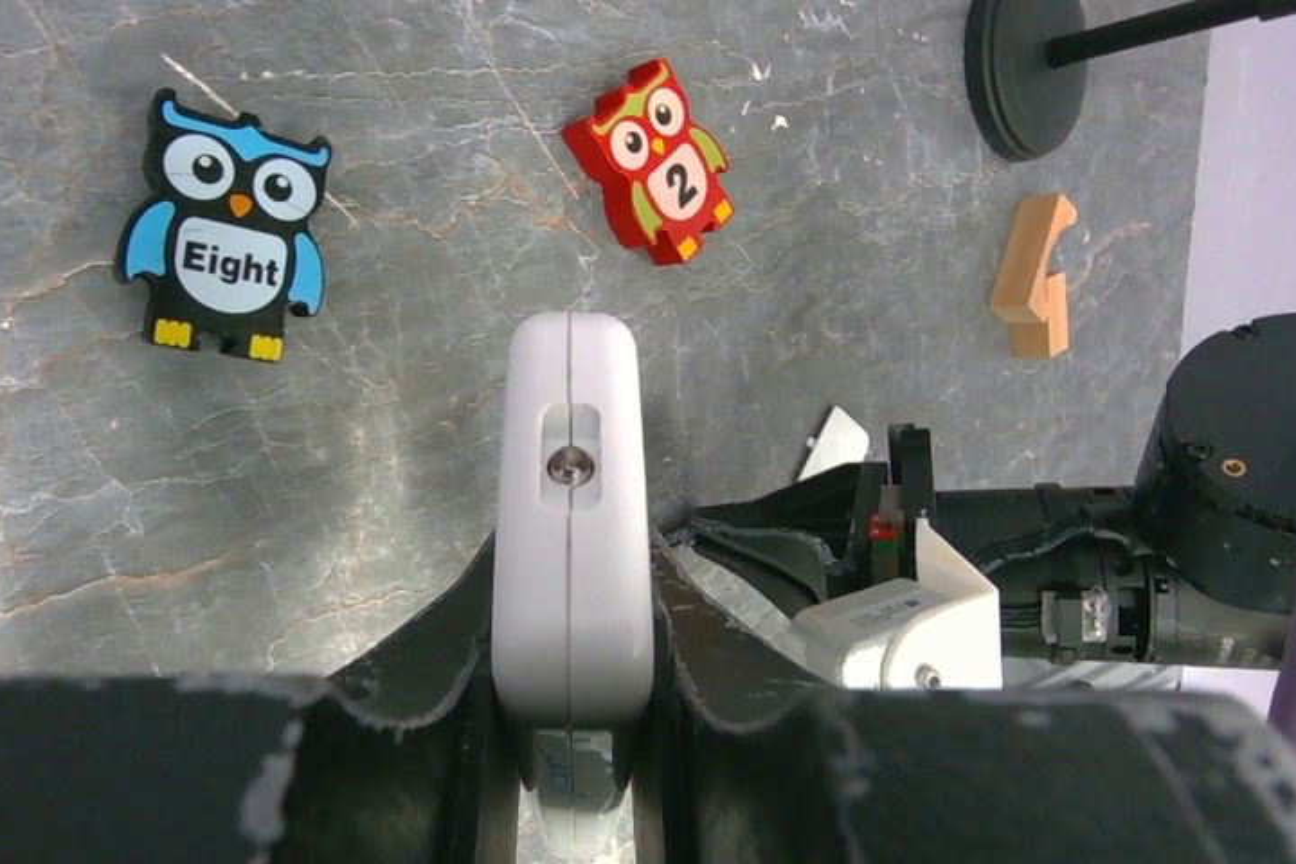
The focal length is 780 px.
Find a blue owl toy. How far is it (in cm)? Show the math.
Position in the image: (218, 243)
Edge pixels: (206, 333), (256, 118)
Apparent size = √((256 − 206)² + (333 − 118)²) = 221 px
True size ≈ 6.4 cm
Depth = focal length × true size ÷ apparent size = 780 × 6.4 ÷ 221 = 22.6 cm
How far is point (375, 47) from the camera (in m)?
0.255
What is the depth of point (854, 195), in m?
0.396
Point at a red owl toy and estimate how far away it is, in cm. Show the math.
Position in the image: (647, 152)
Edge pixels: (608, 92), (701, 246)
Apparent size = √((701 − 608)² + (246 − 92)²) = 180 px
True size ≈ 7.0 cm
Depth = focal length × true size ÷ apparent size = 780 × 7.0 ÷ 180 = 30.3 cm
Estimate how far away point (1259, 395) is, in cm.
18.1
